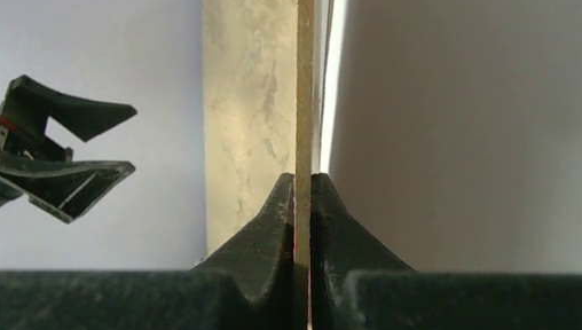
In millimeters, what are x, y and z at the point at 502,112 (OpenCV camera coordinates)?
(108, -27, 248)

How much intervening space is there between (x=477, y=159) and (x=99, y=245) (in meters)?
0.712

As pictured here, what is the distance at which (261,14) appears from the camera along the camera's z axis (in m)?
0.538

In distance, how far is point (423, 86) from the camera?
30.3 centimetres

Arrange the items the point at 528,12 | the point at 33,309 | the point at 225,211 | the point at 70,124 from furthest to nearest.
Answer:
the point at 225,211 > the point at 70,124 > the point at 528,12 > the point at 33,309

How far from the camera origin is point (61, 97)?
0.551 meters

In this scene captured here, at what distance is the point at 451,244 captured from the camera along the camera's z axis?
294mm

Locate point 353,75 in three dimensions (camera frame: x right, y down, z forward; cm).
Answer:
(4.8, -6.9, 37.7)

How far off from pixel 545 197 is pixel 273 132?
0.341m

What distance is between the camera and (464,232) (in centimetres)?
28.3

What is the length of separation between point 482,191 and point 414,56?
0.316ft

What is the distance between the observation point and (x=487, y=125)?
259 millimetres

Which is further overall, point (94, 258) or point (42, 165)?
point (94, 258)

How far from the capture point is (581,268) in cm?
21.7

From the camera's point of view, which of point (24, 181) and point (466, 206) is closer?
point (466, 206)

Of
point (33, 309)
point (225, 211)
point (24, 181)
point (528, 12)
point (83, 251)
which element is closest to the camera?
point (33, 309)

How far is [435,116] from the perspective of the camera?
0.295m

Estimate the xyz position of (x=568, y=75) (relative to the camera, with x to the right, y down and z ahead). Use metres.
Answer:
(0.123, -0.040, 0.212)

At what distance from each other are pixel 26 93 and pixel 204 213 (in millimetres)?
414

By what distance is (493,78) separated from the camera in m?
0.251

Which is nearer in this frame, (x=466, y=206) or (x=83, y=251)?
(x=466, y=206)

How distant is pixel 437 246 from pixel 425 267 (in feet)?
0.064

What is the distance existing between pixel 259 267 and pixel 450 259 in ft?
0.792
